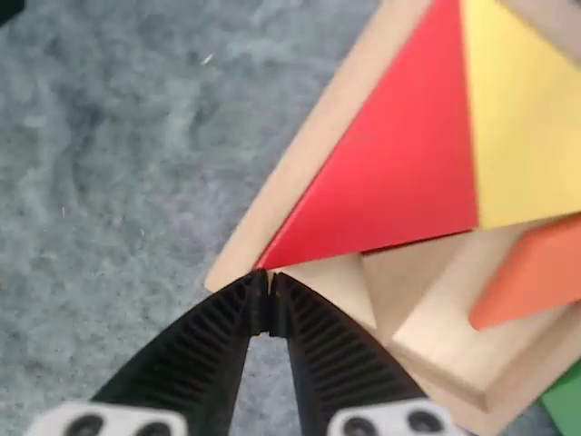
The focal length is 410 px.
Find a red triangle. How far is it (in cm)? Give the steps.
Position in the image: (390, 173)
Edges: (350, 127), (476, 213)
Apparent span = sqrt((476 - 350)**2 + (213 - 127)**2) = 153 px
Physical span ~ 4.5 cm
Distance from the camera = focal length * physical span / apparent span = 410 * 4.5 / 153 = 12.1 cm
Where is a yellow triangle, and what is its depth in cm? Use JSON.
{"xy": [517, 119], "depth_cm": 11.2}
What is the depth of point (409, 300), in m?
0.128
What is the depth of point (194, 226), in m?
0.131
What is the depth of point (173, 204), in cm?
12.8
